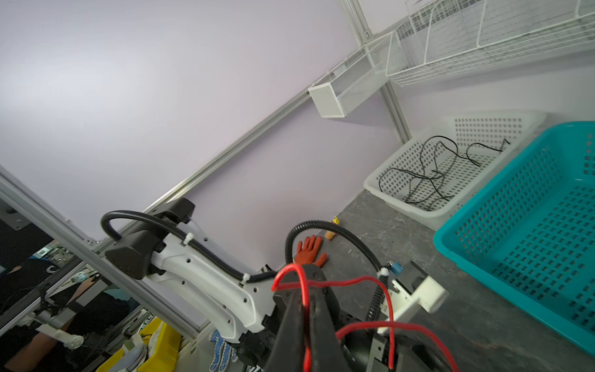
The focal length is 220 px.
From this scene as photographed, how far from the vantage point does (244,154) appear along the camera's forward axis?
0.70 m

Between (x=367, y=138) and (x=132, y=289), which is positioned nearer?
(x=132, y=289)

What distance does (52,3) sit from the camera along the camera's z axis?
50.3cm

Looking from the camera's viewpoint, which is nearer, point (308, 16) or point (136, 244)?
point (136, 244)

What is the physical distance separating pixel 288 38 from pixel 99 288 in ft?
3.04

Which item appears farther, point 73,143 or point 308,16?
point 308,16

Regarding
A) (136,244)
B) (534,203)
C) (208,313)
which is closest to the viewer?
(136,244)

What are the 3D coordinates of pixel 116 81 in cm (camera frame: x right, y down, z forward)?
(-45.9, -25.1, 56.6)

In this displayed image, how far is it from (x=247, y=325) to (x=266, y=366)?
29.3 centimetres

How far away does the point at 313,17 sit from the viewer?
27.11 inches

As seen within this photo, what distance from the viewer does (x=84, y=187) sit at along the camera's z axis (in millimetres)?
591

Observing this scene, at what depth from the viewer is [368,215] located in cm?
68.9

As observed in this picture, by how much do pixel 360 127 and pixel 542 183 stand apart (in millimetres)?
521

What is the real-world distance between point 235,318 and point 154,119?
53.2cm

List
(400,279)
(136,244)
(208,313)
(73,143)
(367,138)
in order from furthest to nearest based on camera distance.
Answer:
1. (367,138)
2. (73,143)
3. (208,313)
4. (136,244)
5. (400,279)

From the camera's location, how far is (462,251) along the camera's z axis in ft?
1.26

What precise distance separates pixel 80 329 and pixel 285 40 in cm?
144.5

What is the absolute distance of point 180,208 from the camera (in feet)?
1.09

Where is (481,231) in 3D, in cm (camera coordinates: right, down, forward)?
(33.8, 7.7, 39.0)

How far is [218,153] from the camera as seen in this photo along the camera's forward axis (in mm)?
677

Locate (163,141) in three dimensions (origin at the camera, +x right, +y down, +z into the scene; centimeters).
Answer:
(-37.5, -11.8, 62.6)

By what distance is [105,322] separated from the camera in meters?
1.12

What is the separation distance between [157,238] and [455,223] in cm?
47.0
